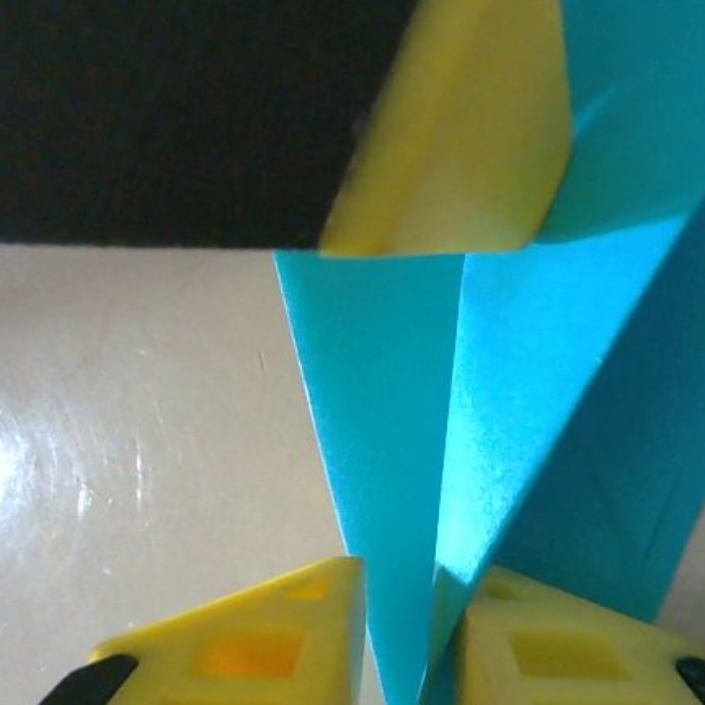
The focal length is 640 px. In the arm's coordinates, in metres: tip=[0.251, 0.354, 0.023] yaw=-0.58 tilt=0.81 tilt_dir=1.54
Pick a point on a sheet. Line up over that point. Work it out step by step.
Sheet: at (416, 443)
Going straight down, the gripper lands at: (440, 579)
Error right in the picture ≈ -0.005 m
Error up in the picture ≈ 0.023 m
Picture right, in the arm's axes = (cos(yaw), sin(yaw)) = (cos(-0.58), sin(-0.58)) = (0.836, -0.548)
Picture up, in the arm's axes = (-sin(yaw), cos(yaw)) = (0.548, 0.836)
Move = error right * picture right + error up * picture up = -0.005 * (0.836, -0.548) + 0.023 * (0.548, 0.836) = (0.008, 0.022) m
Goal = tip + move = (0.251, 0.354) + (0.008, 0.022) = (0.259, 0.376) m
Length of the move = sqrt(0.008^2 + 0.022^2) = 0.023 m
Lined up already (within 0.02 m)? 0.023 >= 0.02, so no
